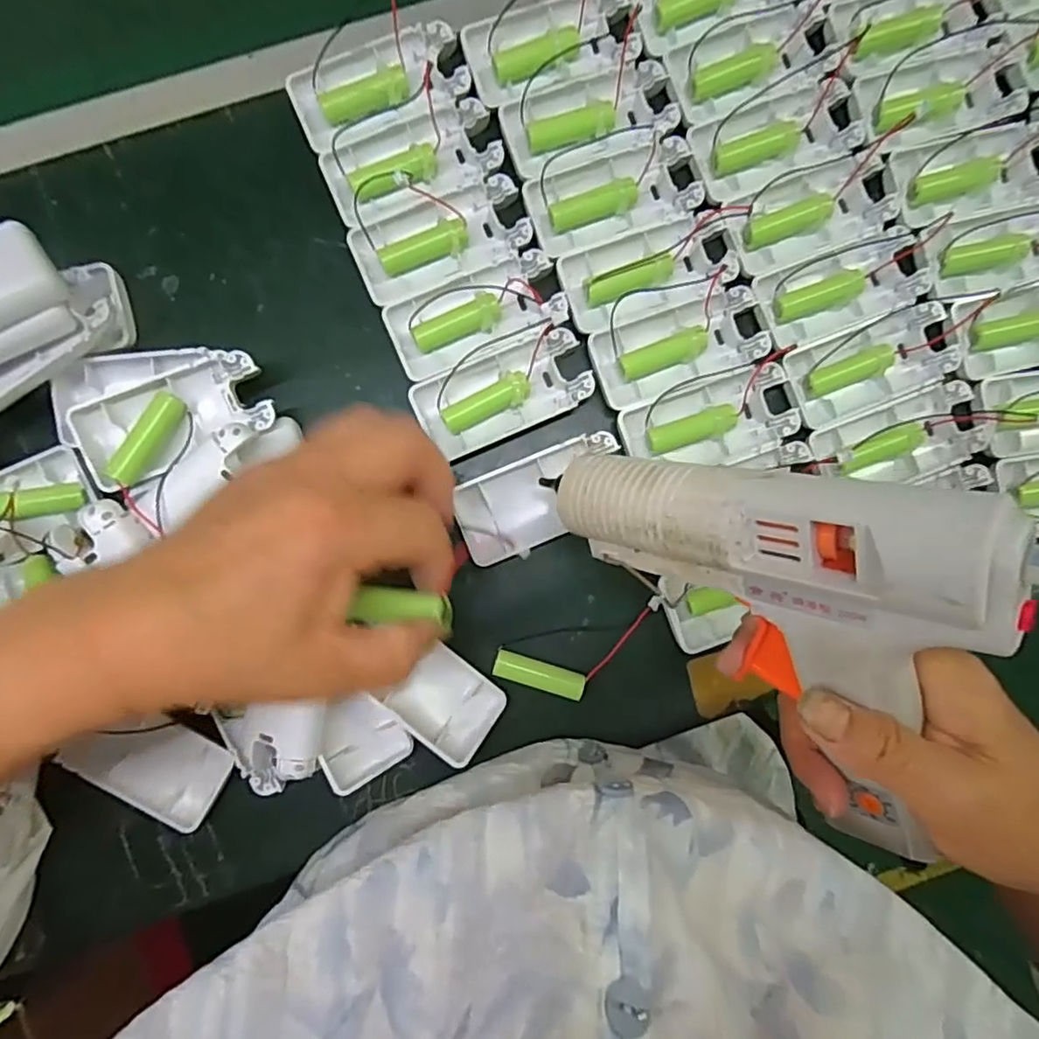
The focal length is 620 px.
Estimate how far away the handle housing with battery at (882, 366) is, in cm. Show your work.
Edge pixels: (791, 397), (942, 339)
Real size ≈ 9.1 cm
Size in the image = √((942 − 791)² + (397 − 339)²) = 162 px
Depth = focal length × real size ÷ size in the image = 620 × 9.1 ÷ 162 = 34.8 cm
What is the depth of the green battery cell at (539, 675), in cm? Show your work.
Edge pixels: (494, 662), (584, 689)
Real size ≈ 5.1 cm
Size in the image = √((584 − 494)² + (689 − 662)²) = 94 px
Depth = focal length × real size ÷ size in the image = 620 × 5.1 ÷ 94 = 33.6 cm
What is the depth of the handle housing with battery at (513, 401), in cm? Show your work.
Edge pixels: (414, 415), (578, 343)
Real size ≈ 9.8 cm
Size in the image = √((578 − 414)² + (415 − 343)²) = 179 px
Depth = focal length × real size ÷ size in the image = 620 × 9.8 ÷ 179 = 33.9 cm
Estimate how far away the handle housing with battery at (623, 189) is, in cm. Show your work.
Edge pixels: (527, 212), (689, 155)
Real size ≈ 9.5 cm
Size in the image = √((689 − 527)² + (212 − 155)²) = 172 px
Depth = focal length × real size ÷ size in the image = 620 × 9.5 ÷ 172 = 34.2 cm
